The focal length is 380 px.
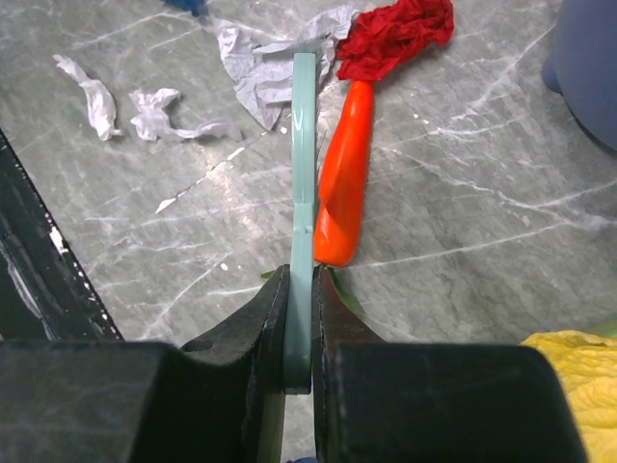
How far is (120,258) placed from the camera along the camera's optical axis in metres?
0.385

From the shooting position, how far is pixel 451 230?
0.334 m

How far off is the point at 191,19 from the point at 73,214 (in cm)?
23.3

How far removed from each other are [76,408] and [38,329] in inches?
18.31

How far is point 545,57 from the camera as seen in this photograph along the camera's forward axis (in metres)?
0.321

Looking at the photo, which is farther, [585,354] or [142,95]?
[142,95]

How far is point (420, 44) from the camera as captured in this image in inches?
12.35

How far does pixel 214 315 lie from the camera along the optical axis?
37.0 centimetres

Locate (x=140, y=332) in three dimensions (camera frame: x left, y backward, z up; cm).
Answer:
(17.8, -38.2, -10.4)

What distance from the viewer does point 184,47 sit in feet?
1.220

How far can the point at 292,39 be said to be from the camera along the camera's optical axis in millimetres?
354

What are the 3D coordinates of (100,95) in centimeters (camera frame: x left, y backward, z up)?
(21.2, -37.1, 13.3)

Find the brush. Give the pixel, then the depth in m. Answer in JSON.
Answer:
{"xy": [303, 164], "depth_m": 0.157}

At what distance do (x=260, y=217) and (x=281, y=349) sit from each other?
0.280m

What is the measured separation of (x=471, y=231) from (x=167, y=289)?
29.5 cm

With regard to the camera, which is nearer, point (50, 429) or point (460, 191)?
point (50, 429)

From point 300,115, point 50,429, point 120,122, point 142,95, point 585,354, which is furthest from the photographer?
point 120,122

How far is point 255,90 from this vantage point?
13.55 inches
